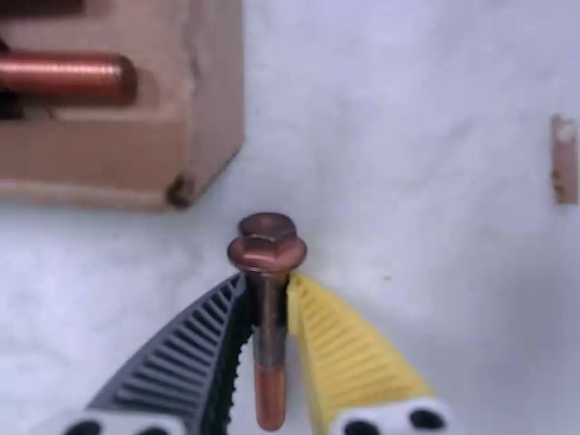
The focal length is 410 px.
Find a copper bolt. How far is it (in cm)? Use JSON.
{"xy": [100, 76], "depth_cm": 11.2}
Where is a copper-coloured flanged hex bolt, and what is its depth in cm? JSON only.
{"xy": [268, 248], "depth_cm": 10.5}
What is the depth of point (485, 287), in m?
0.129
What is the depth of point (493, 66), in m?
0.109
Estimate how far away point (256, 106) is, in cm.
11.7
